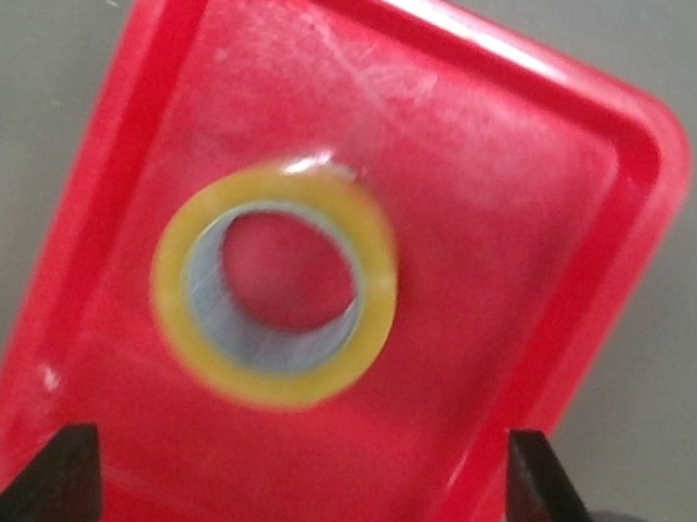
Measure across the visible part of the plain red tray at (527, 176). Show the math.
Real size ≈ 26.3 cm
Opposite edges: (69, 182), (561, 408)
Size in pixels = sqrt((561 - 69)^2 + (408 - 182)^2) = 541 px
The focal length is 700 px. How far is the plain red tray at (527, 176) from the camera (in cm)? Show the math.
Depth = focal length * real size / size in pixels = 700 * 26.3 / 541 = 34.0 cm
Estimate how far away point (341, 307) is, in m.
0.365
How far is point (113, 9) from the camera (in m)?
0.349
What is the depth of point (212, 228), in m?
0.323
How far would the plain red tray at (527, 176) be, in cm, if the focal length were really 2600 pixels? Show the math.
Depth = focal length * real size / size in pixels = 2600 * 26.3 / 541 = 126.4 cm
